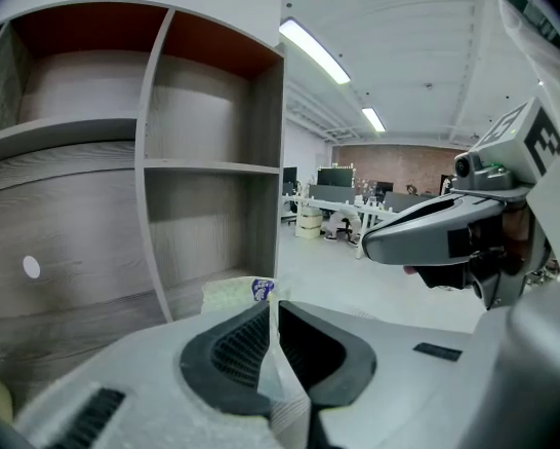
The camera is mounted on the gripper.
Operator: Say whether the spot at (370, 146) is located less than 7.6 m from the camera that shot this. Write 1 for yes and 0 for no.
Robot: 1
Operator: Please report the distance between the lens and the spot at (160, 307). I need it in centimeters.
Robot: 24.5 cm
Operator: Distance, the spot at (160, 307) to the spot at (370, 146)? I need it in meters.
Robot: 5.462 m
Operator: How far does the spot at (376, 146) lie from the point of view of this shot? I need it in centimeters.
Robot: 395.0 cm
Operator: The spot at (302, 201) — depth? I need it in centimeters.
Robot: 273.7 cm
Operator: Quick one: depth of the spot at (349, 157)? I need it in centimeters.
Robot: 453.5 cm
